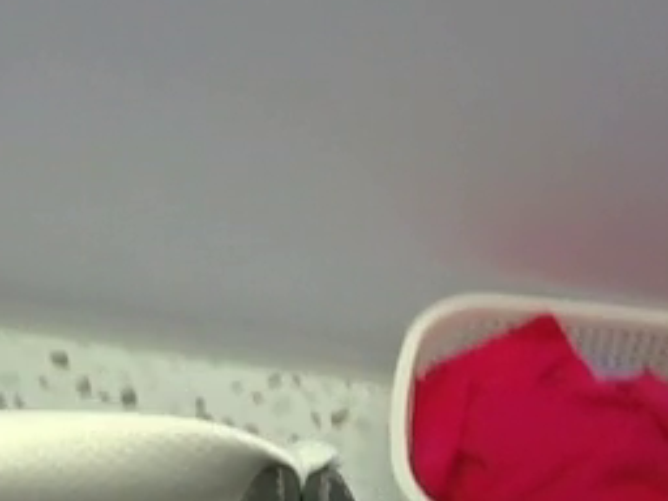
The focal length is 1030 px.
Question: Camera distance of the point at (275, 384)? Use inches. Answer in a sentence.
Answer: The point at (275, 384) has a depth from the camera of 34.1 in.

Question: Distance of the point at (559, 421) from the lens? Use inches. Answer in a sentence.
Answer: From the viewpoint of this photo, the point at (559, 421) is 28.4 in away.

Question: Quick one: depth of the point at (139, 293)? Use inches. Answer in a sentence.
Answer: The z-distance from the camera to the point at (139, 293) is 35.2 in.

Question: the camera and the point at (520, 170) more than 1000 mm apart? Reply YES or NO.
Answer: NO

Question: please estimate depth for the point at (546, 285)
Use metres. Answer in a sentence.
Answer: Looking through the camera, the point at (546, 285) is about 0.826 m away.

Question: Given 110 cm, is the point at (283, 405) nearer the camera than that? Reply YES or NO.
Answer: YES

